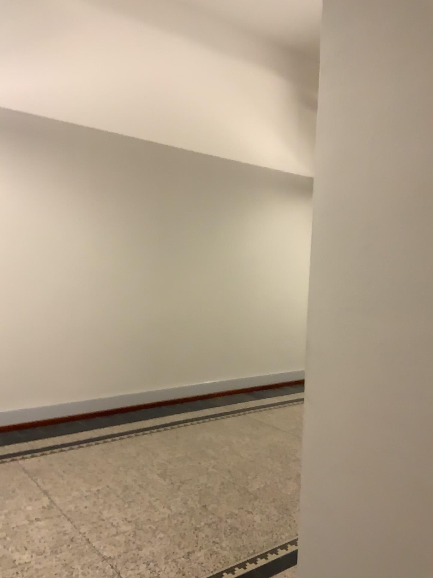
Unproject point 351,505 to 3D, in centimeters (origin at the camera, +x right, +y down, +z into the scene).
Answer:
(49, 80, 174)

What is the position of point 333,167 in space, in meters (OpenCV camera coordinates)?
(0.45, -0.44, 1.84)

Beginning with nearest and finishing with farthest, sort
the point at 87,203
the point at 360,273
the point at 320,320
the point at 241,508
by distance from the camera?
the point at 360,273, the point at 320,320, the point at 241,508, the point at 87,203

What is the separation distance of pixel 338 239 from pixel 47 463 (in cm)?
305

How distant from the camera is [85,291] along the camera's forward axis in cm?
498

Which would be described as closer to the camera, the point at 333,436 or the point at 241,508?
the point at 333,436

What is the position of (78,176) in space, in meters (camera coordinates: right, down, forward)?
(-1.39, -1.08, 4.92)

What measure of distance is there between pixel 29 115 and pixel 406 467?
4403mm

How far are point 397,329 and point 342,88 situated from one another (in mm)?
918

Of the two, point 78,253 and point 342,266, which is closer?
point 342,266

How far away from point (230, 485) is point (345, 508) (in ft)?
6.23

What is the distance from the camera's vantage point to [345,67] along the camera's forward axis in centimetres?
183

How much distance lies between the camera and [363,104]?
1736mm

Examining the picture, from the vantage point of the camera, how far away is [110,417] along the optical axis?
4.93 metres

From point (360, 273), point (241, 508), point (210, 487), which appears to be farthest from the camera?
point (210, 487)

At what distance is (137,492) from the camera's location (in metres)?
3.34

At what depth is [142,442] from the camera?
4.28 metres

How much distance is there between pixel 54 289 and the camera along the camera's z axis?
15.7 ft

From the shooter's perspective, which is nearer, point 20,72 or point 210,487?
point 210,487

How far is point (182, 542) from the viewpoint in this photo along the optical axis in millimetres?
2783

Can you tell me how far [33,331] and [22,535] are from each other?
2.24 m

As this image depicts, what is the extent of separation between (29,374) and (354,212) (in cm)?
388

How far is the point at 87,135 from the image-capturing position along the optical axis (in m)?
4.98
